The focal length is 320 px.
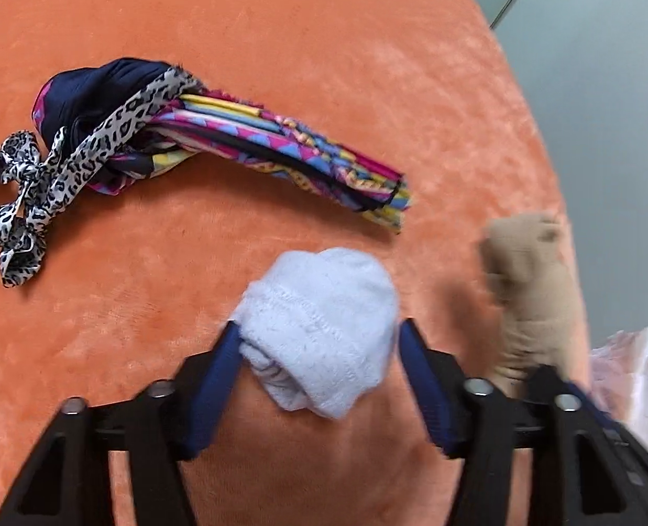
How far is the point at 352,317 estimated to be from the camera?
0.377 feet

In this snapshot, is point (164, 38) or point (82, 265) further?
point (164, 38)

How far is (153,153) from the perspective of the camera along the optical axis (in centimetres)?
12.1

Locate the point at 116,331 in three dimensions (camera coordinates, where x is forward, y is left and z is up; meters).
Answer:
(0.115, 0.088, -0.031)

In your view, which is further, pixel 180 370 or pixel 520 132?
pixel 520 132

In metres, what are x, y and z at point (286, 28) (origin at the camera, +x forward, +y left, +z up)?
(0.205, 0.029, 0.185)

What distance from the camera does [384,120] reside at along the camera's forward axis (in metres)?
0.202

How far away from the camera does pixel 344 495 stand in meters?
0.124

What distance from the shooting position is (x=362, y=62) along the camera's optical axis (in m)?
0.218

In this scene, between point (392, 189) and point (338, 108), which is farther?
point (338, 108)

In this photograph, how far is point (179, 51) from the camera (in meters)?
0.167

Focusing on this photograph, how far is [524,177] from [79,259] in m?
0.330

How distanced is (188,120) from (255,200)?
54mm

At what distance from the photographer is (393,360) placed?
0.153 m

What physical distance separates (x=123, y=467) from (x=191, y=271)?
96 mm

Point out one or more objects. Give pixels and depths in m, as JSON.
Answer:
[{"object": "white rolled sock", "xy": [318, 335], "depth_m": 0.107}, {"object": "leopard-print ribbon", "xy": [106, 140], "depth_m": 0.104}, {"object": "orange bed cover", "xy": [266, 5], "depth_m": 0.208}]

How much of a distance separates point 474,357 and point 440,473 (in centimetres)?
7.1

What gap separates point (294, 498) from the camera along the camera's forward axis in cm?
11.8
